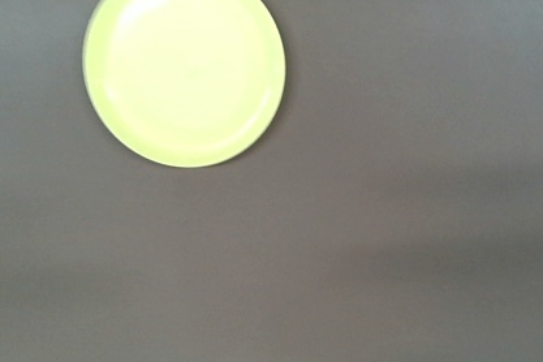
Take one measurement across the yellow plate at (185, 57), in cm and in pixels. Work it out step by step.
Actual span ≈ 18.5 cm
Edges: (83, 63), (284, 63)
Span in pixels = 284 − 83 = 201 px
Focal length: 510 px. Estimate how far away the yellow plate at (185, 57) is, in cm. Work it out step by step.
Distance = focal length × actual span ÷ span in pixels = 510 × 18.5 ÷ 201 = 46.9 cm
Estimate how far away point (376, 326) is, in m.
0.542
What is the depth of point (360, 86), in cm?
48.2
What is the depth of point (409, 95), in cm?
48.4
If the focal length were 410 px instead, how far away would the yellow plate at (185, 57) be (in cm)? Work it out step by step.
Distance = focal length × actual span ÷ span in pixels = 410 × 18.5 ÷ 201 = 37.7 cm
